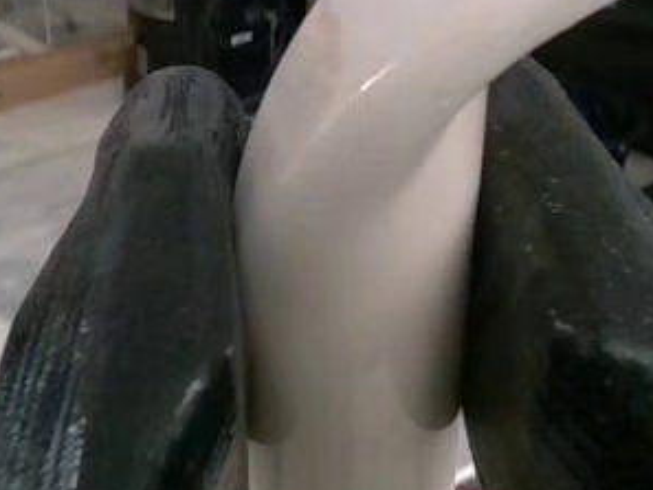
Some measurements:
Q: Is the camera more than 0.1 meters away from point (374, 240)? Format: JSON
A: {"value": false}
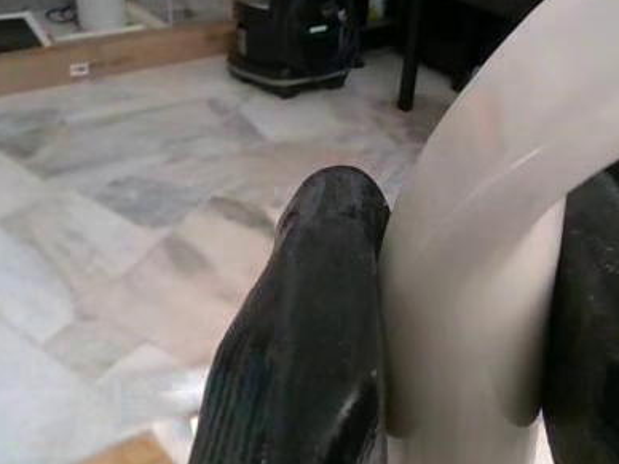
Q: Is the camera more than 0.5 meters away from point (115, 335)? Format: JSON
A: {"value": true}
